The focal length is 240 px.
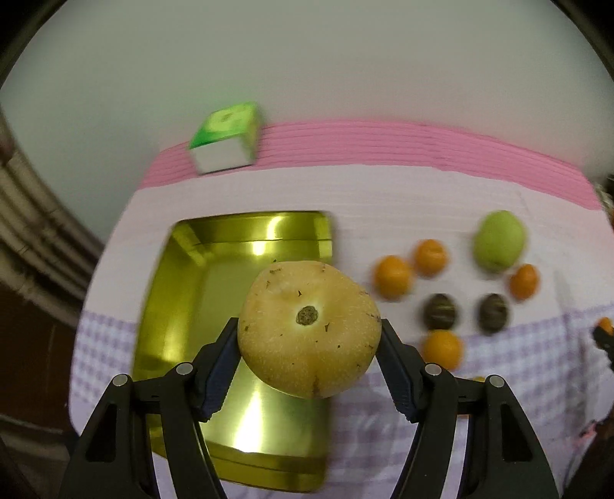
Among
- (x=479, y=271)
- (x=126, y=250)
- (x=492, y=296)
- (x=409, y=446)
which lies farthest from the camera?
(x=126, y=250)

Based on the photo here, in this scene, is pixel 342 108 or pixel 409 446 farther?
pixel 342 108

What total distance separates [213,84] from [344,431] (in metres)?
0.526

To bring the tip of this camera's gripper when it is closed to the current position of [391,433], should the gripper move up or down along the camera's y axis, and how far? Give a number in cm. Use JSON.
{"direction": "down", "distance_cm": 11.2}

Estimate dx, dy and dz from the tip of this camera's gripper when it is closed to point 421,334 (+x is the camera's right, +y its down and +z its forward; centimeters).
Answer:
(10.5, 3.4, 6.1)

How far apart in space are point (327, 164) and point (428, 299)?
0.230 meters

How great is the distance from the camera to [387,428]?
153 mm

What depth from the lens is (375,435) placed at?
5.97 inches

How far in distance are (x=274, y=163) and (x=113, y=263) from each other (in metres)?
0.300

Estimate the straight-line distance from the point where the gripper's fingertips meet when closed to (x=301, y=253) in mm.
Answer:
125

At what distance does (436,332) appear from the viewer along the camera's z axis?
171 mm

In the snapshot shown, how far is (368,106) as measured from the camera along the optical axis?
0.357m

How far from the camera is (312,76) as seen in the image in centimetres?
31.4

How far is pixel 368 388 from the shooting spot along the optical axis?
17.5cm

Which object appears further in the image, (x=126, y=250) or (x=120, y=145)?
(x=120, y=145)

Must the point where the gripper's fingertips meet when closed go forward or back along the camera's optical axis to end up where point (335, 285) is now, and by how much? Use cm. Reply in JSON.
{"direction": "back", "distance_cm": 2.8}

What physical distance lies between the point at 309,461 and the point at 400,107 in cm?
52.6

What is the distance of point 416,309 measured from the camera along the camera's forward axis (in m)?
0.205

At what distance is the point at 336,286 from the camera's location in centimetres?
10.3

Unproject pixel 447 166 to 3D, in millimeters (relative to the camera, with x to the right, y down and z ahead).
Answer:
(220, -147, 304)

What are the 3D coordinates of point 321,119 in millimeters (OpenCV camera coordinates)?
(25, -264, 390)

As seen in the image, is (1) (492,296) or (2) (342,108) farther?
(2) (342,108)

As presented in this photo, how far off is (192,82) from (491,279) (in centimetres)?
55.4

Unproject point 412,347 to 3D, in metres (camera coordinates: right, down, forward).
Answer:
(0.044, 0.037, 0.087)

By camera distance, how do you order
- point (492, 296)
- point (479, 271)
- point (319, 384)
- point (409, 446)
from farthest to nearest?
point (479, 271), point (492, 296), point (409, 446), point (319, 384)

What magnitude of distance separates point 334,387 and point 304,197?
9.60 inches

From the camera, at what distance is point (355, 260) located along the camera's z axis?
0.239 meters
